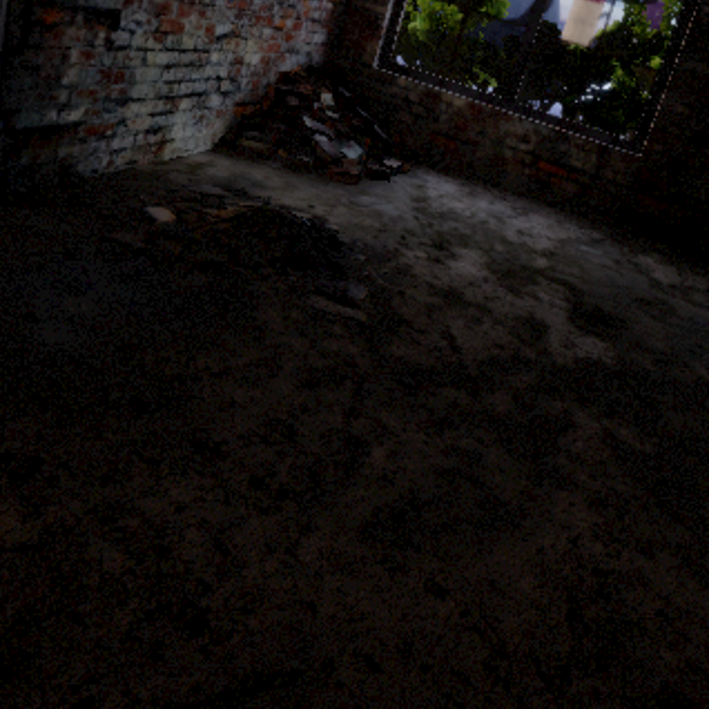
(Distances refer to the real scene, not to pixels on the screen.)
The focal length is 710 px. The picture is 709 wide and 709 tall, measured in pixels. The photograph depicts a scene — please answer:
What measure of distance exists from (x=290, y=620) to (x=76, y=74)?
295 centimetres

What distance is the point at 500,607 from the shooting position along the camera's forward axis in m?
1.99

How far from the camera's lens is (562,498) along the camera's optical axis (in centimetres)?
246

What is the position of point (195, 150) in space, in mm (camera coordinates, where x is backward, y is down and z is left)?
(-4958, -1409, 1067)

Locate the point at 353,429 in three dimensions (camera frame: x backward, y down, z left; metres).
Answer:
(-2.55, 0.24, -0.01)

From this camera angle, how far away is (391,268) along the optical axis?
396 centimetres

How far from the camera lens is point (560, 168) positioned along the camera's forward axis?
20.2 feet

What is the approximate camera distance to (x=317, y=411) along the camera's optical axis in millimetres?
2602

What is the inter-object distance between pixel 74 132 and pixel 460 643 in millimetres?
3166

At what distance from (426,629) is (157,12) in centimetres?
354

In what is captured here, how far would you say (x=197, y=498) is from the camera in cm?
212

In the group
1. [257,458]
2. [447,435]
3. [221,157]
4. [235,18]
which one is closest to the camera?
[257,458]

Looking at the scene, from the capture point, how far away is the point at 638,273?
5.10 m

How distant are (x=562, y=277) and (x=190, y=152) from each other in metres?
2.64

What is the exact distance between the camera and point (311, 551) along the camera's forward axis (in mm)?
2035

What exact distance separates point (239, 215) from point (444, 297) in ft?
3.74

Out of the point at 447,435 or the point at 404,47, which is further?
the point at 404,47

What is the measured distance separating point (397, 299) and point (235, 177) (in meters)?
1.73

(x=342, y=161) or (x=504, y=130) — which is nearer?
(x=342, y=161)

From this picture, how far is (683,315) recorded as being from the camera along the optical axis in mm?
4479

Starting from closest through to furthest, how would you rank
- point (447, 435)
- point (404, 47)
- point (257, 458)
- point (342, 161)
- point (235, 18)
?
point (257, 458)
point (447, 435)
point (235, 18)
point (342, 161)
point (404, 47)

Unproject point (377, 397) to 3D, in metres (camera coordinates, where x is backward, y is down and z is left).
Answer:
(-2.76, 0.15, -0.10)

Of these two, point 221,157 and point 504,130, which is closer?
point 221,157
